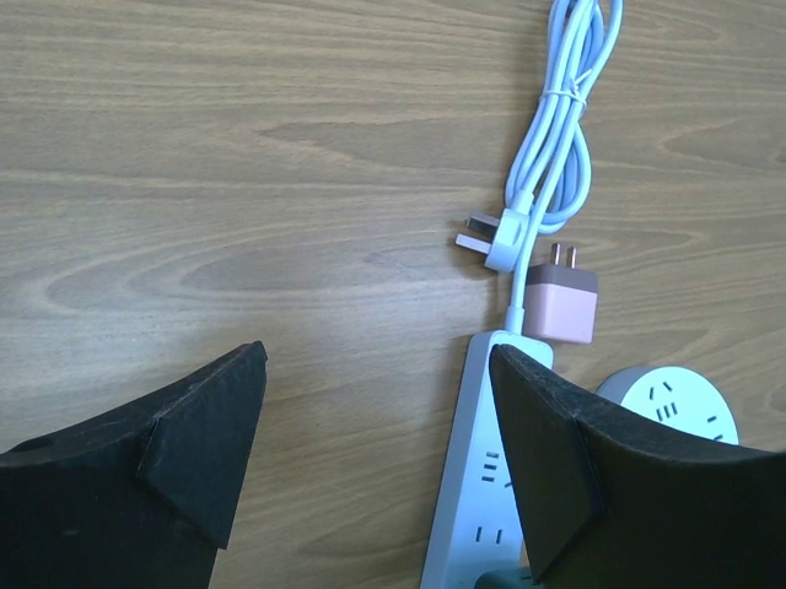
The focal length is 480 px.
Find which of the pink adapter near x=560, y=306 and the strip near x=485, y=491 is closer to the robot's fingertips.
the strip

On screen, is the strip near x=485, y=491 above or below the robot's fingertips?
below

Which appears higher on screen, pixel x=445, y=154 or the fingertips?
pixel x=445, y=154

